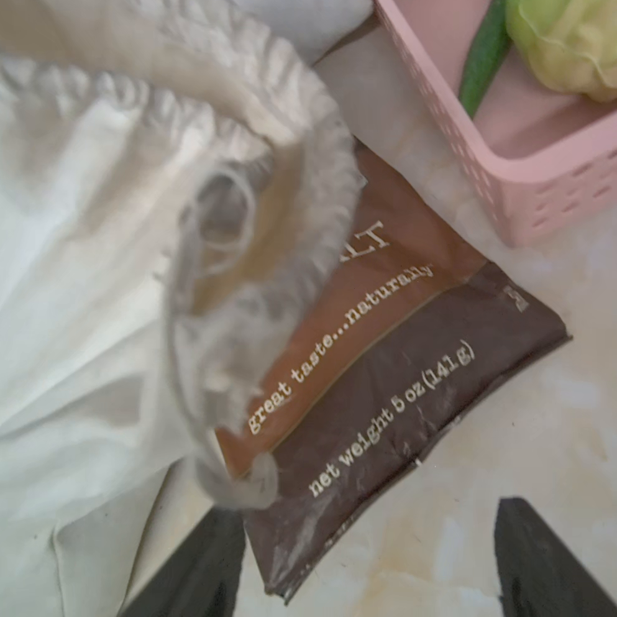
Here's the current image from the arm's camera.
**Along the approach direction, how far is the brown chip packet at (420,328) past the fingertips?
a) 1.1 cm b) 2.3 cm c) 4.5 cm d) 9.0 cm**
d

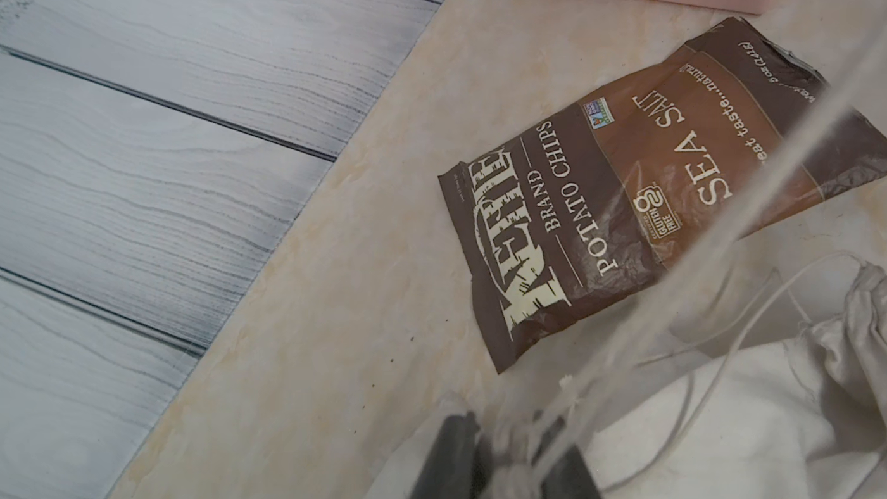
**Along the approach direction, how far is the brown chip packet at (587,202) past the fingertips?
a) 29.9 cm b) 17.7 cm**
b

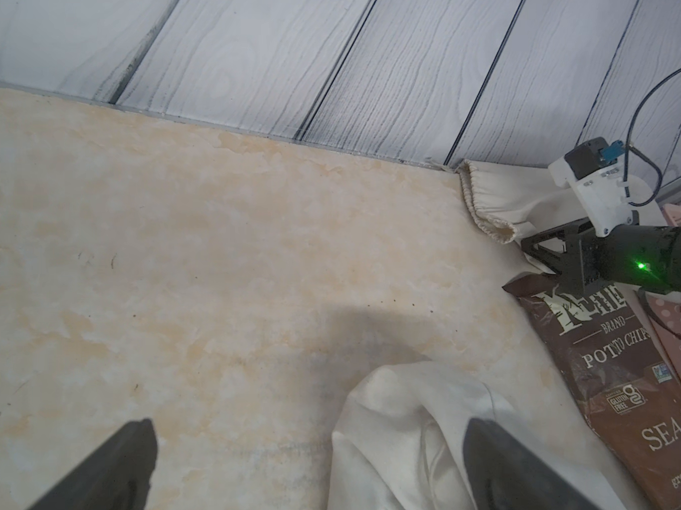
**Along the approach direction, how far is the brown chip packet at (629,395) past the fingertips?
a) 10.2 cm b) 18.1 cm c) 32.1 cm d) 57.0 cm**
b

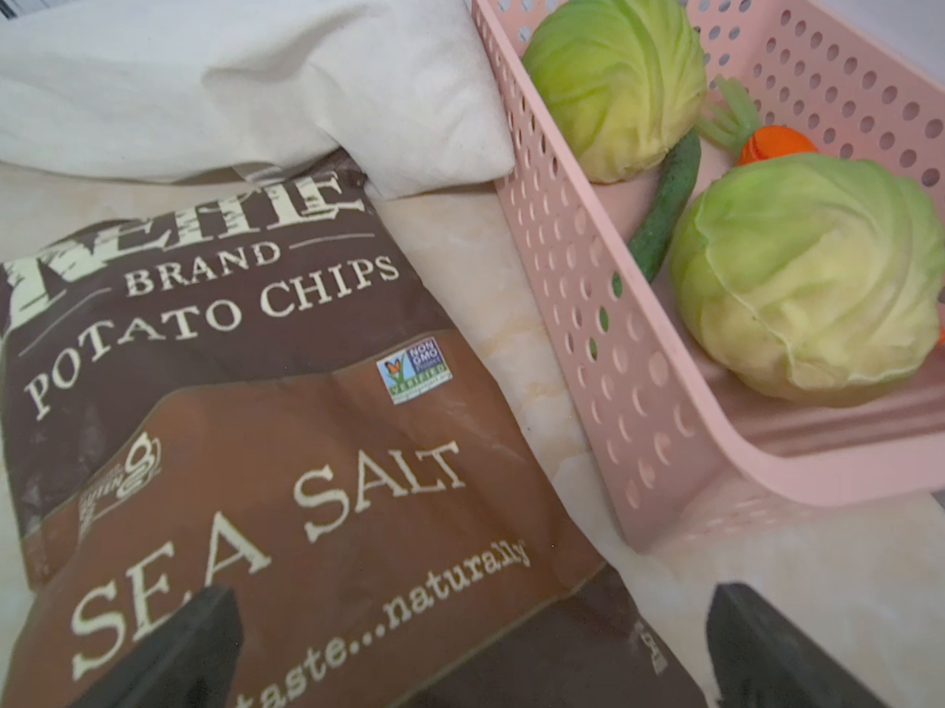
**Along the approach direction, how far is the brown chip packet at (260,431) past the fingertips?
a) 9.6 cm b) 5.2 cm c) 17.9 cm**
b

